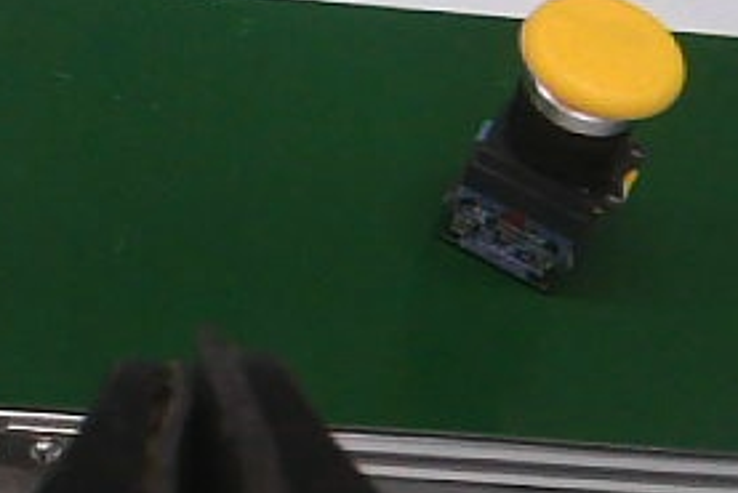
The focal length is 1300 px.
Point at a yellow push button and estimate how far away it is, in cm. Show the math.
Location: (595, 49)
Edge pixels: (523, 58), (683, 58)
Size in pixels = 683 - 523 = 160 px
Real size ≈ 3.7 cm
Distance = focal length * real size / size in pixels = 1300 * 3.7 / 160 = 30.1 cm
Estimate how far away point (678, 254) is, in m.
0.36
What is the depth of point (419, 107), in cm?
39.0
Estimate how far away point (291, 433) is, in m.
0.10
